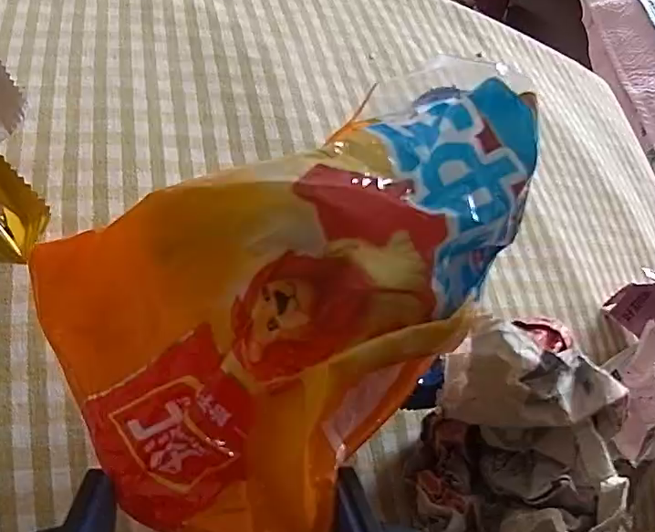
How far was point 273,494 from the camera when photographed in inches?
4.00

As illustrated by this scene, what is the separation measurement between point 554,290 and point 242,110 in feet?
0.530

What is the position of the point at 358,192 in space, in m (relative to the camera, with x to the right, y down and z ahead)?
(0.006, -0.013, 0.101)

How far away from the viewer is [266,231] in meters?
0.102

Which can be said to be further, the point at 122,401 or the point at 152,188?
the point at 152,188

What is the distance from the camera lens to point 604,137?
367 mm

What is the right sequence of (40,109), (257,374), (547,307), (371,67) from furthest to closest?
1. (371,67)
2. (547,307)
3. (40,109)
4. (257,374)

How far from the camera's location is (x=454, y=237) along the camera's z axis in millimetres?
107

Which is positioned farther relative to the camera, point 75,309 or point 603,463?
point 603,463

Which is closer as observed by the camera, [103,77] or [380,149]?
[380,149]

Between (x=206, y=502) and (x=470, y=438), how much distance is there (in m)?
0.089

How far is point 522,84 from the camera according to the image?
11.3cm

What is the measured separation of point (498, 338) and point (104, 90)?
0.541ft

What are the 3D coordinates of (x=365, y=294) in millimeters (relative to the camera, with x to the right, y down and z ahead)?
(7, 5, 106)

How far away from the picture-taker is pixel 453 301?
0.112m

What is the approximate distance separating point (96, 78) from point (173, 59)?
0.118 feet

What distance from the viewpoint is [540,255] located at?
0.260 m

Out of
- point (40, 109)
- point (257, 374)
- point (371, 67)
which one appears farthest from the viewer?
point (371, 67)

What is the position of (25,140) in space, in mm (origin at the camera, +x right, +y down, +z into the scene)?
(-102, -47, 172)

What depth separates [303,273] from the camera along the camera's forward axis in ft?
0.341

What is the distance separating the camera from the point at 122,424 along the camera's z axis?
110mm

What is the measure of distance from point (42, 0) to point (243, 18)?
0.095 m

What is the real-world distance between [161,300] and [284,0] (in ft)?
0.741
